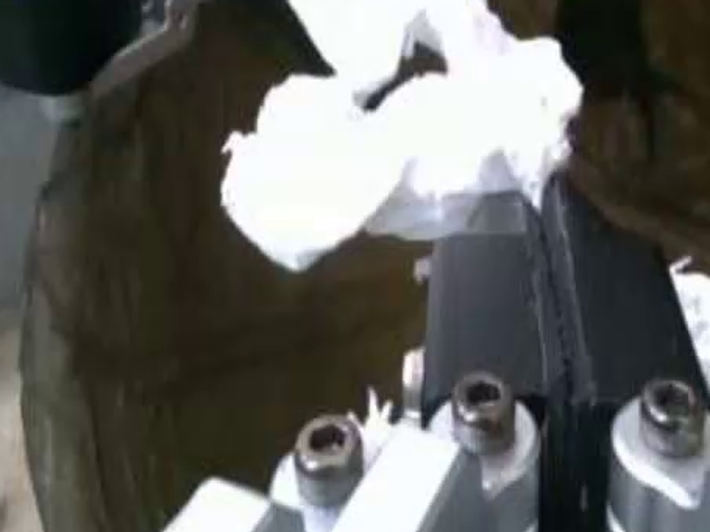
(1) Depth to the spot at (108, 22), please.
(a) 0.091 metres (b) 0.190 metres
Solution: b
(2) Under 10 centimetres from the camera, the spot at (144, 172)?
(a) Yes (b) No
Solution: b
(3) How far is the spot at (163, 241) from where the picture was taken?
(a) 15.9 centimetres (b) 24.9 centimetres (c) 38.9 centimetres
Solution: b
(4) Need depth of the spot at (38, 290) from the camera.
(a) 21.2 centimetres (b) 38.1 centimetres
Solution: a
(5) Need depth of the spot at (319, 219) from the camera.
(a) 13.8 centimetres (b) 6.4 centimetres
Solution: a
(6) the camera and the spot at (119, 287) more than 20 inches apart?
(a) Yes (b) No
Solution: b
